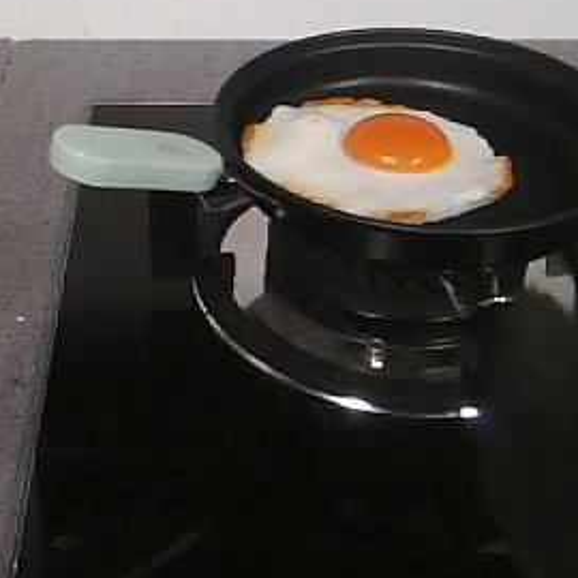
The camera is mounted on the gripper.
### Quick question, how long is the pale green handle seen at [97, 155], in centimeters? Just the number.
6.1

